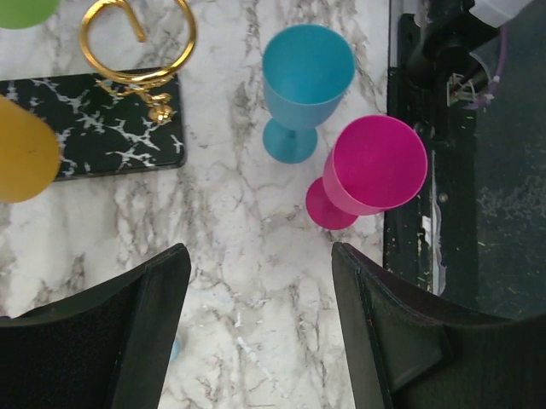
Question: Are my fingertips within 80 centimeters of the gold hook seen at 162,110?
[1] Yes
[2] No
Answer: 1

